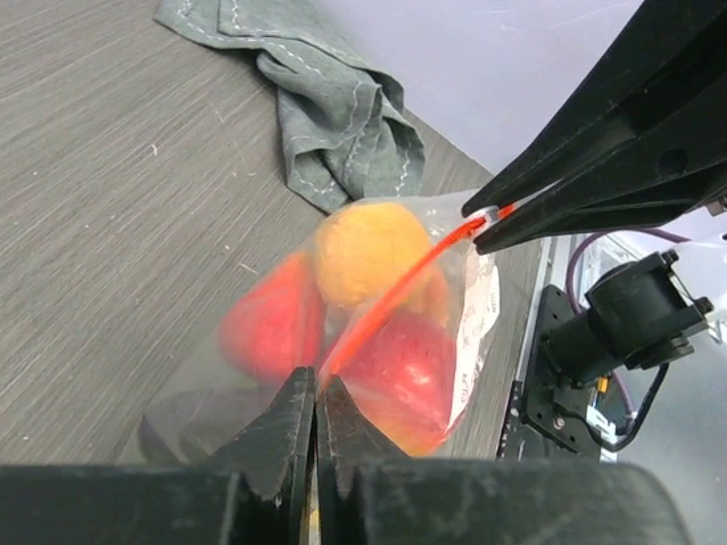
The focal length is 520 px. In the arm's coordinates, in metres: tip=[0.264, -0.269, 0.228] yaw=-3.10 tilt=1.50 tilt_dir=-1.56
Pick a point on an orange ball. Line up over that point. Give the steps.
Orange ball: at (368, 244)
Going straight down, the gripper lands at: (176, 535)
Gap right in the image ≈ 0.042 m
Gap up in the image ≈ 0.100 m
Image right, in the arm's axes = (cos(yaw), sin(yaw)) = (cos(-3.10), sin(-3.10)) = (-0.999, -0.042)
Image up, in the arm's axes = (-sin(yaw), cos(yaw)) = (0.042, -0.999)
Move = gap right · image right + gap up · image up = 0.042 · (-0.999, -0.042) + 0.100 · (0.042, -0.999) = (-0.038, -0.102) m
Goal = tip + move = (0.264, -0.269) + (-0.038, -0.102) = (0.226, -0.371) m
Length of the move = √((-0.038)² + (-0.102)²) = 0.109 m
Already lined up (within 0.02 m)? 0.109 ≥ 0.02, so no
